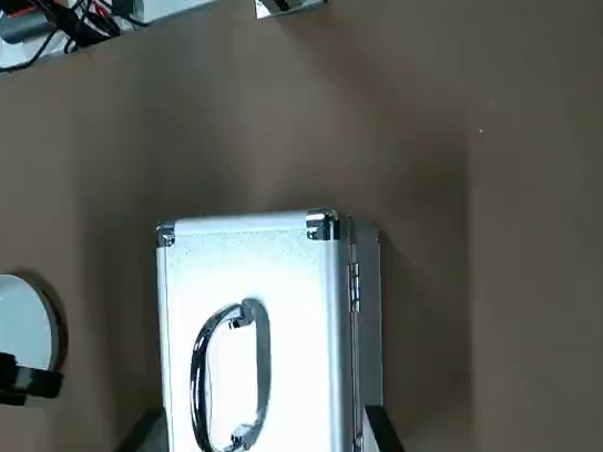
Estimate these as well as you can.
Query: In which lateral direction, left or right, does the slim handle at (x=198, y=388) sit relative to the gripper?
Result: I'd say left.
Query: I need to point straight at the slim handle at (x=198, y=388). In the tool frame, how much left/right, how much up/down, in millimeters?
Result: Move 53 mm to the left and 39 mm down.
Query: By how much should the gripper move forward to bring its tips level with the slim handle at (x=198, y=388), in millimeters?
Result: Estimated 122 mm.
